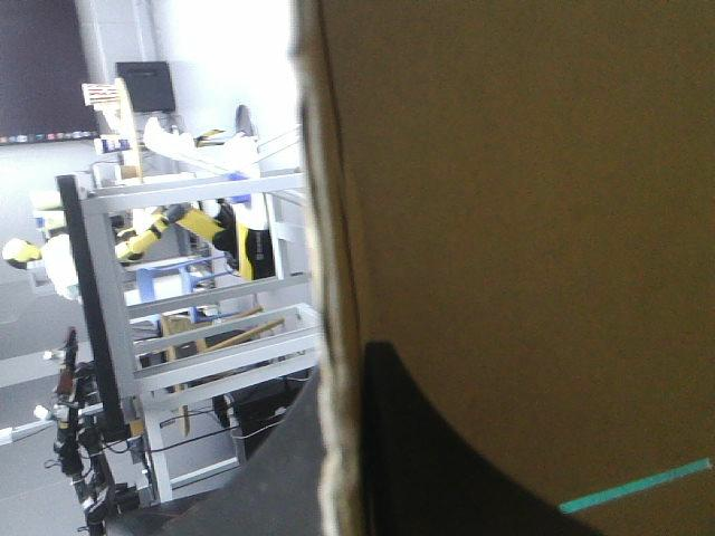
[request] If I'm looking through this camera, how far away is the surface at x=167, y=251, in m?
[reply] Approx. 4.52 m.
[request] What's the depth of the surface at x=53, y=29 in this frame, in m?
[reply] Approx. 4.18 m.
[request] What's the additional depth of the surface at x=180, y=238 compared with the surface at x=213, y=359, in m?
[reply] Approx. 0.94 m.
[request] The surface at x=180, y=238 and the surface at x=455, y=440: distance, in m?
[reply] Approx. 4.69 m.
